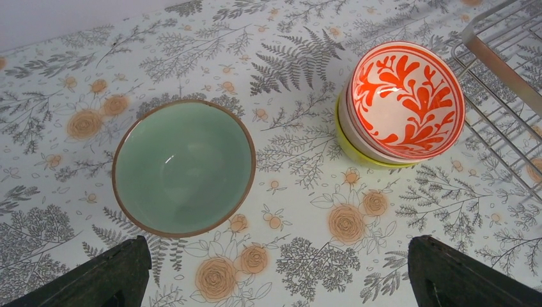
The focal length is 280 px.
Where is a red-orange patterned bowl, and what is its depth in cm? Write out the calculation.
Location: (404, 99)
Endpoints: (375, 160), (433, 53)
Span in the image = √((433 − 375)² + (160 − 53)²) = 122 px
Real span ≈ 12.0 cm
Distance from the camera = focal length × real span / span in the image = 280 × 12.0 / 122 = 27.5 cm
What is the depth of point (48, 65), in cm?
35.9
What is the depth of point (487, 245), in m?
0.298
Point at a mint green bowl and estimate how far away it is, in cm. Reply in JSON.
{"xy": [184, 167], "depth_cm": 27.0}
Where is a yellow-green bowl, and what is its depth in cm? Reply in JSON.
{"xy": [355, 153], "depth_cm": 28.3}
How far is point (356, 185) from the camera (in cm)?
31.7
